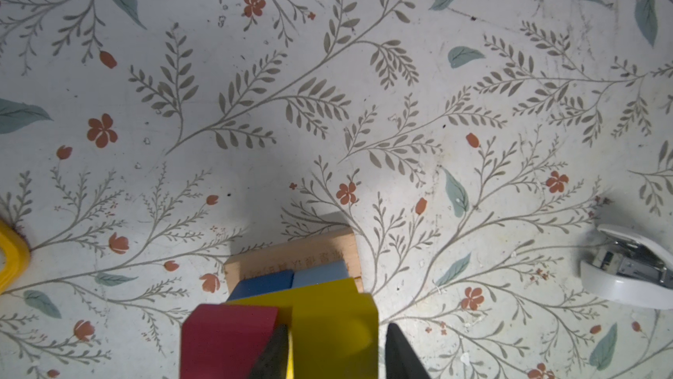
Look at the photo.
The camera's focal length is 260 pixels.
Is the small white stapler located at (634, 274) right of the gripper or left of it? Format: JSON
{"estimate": "right"}
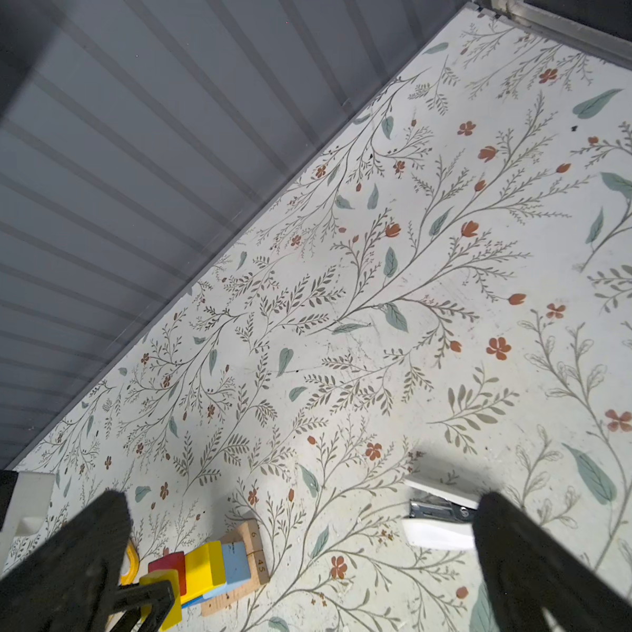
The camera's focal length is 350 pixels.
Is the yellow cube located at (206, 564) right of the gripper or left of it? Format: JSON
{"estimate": "left"}
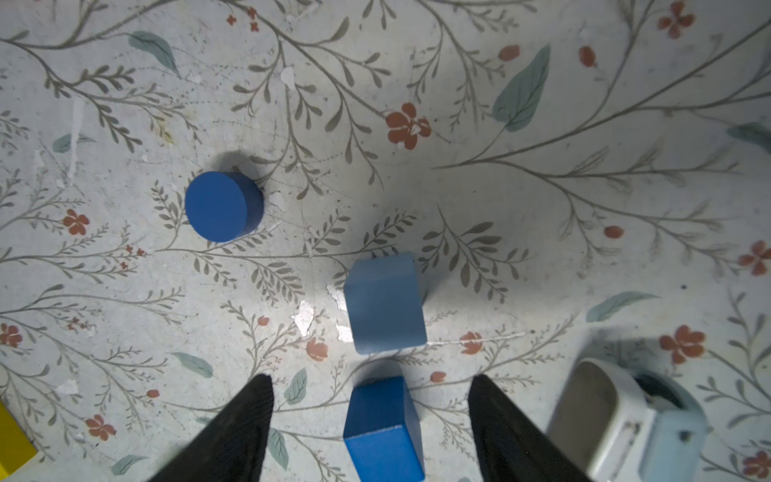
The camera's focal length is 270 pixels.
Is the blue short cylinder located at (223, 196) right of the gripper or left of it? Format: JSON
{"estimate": "left"}
